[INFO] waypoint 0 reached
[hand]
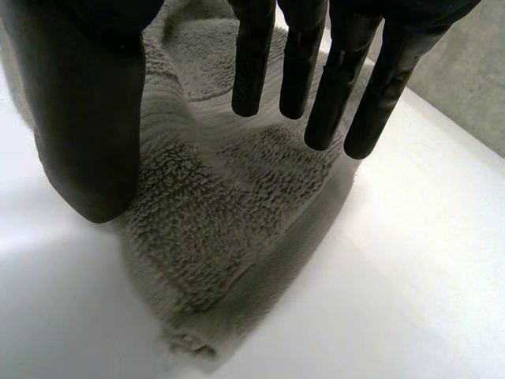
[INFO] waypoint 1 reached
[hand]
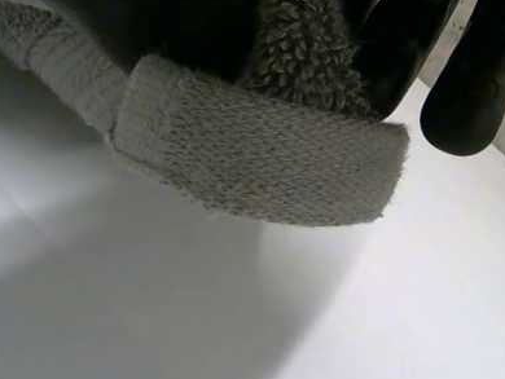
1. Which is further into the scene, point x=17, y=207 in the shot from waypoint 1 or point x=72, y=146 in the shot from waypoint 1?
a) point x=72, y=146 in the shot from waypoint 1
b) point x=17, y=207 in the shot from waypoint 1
a
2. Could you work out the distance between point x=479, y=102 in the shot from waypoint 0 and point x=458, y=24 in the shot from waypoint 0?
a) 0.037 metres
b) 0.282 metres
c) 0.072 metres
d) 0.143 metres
d
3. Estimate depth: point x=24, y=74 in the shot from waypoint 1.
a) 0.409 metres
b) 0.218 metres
b
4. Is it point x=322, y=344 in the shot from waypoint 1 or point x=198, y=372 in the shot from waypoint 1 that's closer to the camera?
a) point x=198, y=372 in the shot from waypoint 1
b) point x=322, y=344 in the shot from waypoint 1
a
